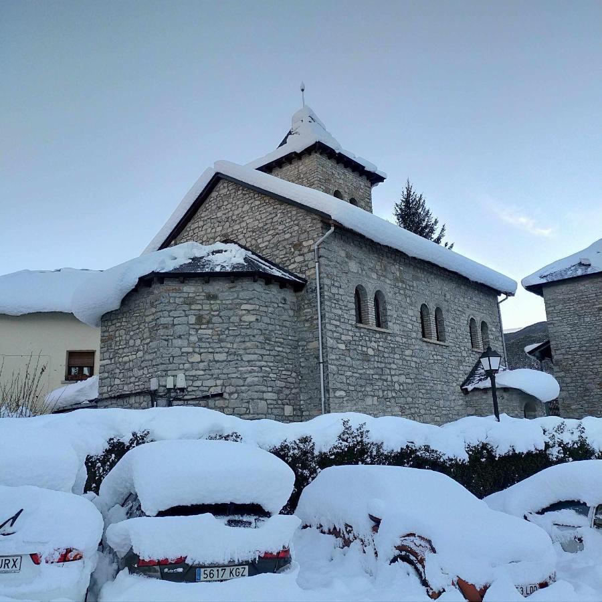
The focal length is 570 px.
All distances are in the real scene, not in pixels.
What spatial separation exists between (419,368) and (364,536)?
36.3ft

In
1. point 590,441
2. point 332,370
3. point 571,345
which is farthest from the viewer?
point 571,345

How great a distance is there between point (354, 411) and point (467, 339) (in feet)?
23.3

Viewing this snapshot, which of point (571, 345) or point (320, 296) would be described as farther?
point (571, 345)

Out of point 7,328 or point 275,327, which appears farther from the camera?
point 7,328

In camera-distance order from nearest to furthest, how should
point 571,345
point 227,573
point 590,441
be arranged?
point 227,573 → point 590,441 → point 571,345

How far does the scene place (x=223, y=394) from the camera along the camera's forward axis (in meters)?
12.1

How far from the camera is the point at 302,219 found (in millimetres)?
14242

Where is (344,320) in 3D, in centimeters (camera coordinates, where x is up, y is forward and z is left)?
(-48, 1377, -106)

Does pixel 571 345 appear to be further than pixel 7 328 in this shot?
Yes

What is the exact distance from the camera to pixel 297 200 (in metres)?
14.0

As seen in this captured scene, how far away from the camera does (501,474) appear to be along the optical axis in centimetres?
934

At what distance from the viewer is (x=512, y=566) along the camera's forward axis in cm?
468

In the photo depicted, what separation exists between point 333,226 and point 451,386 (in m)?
6.89

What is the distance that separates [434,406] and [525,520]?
10.6m

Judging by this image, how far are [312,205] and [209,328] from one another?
3.82 metres

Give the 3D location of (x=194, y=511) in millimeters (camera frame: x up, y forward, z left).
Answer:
(-1660, 4500, 836)

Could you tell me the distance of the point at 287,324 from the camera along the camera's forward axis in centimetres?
1340

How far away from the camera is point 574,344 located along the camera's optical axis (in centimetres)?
2314

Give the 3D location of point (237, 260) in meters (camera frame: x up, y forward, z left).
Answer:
(0.93, 13.12, 1.45)

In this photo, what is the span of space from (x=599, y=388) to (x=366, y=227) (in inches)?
557

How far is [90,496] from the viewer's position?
582 centimetres

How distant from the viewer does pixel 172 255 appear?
43.3 feet
